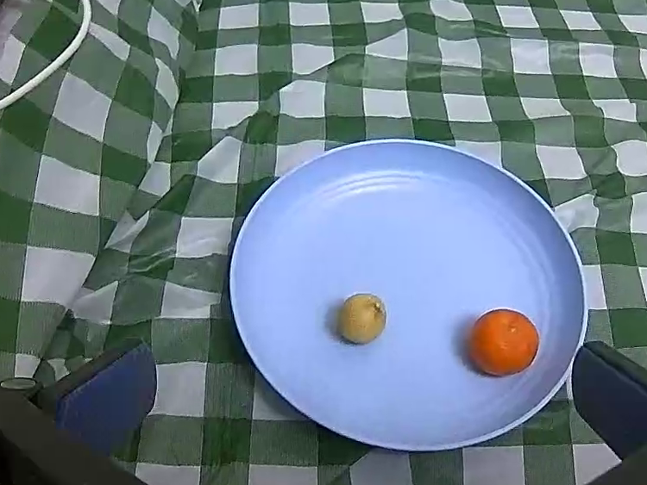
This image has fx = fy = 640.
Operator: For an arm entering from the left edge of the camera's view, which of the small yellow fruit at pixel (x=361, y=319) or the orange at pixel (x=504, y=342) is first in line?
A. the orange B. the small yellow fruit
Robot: B.
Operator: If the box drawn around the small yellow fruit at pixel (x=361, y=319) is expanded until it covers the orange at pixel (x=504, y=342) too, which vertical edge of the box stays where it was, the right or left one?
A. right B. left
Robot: B.
